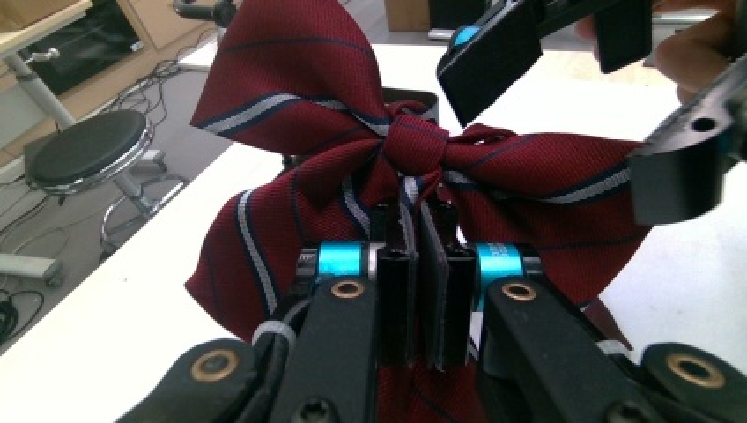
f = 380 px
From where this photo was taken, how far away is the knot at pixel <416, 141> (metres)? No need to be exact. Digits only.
0.09
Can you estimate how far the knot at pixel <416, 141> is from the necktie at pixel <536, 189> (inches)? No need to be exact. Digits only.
1
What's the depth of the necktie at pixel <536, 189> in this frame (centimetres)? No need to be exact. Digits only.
8
